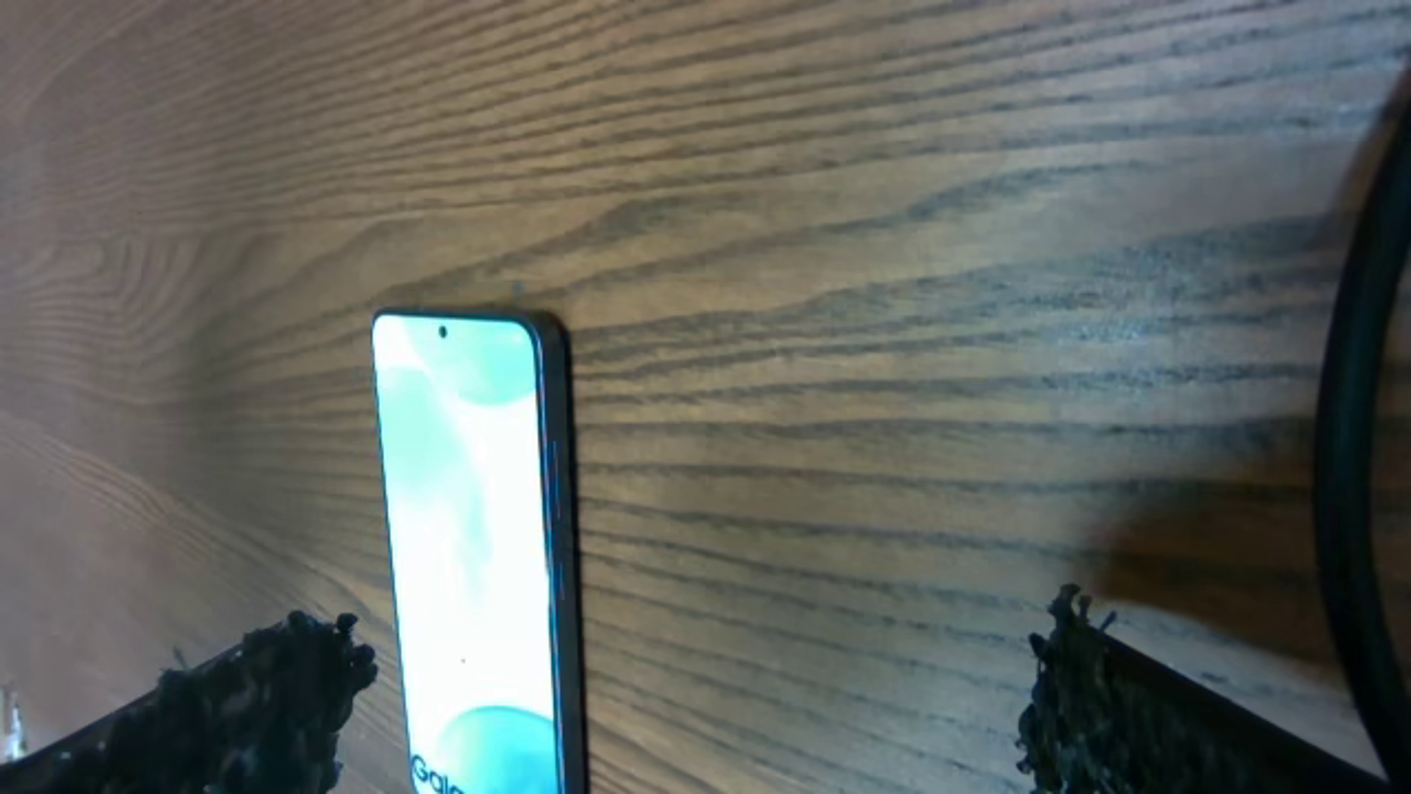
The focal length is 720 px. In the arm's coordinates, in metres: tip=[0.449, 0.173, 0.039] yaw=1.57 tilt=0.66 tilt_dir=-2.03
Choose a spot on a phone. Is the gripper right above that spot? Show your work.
Phone: at (468, 367)
Where the gripper would land: (843, 549)
Offset right in the image ≈ -0.095 m
Offset up in the image ≈ 0.028 m
Image right, in the arm's axes = (cos(yaw), sin(yaw)) = (cos(1.57), sin(1.57)) = (0.001, 1.000)
Image up, in the arm's axes = (-sin(yaw), cos(yaw)) = (-1.000, 0.001)
Move = offset right · image right + offset up · image up = -0.095 · (0.001, 1.000) + 0.028 · (-1.000, 0.001) = (-0.028, -0.095) m
Target = tip + move = (0.449, 0.173) + (-0.028, -0.095) = (0.421, 0.078) m
Length of the move = √((-0.028)² + (-0.095)²) = 0.099 m
Lined up (within 0.02 m)? 0.099 ≥ 0.02, so no
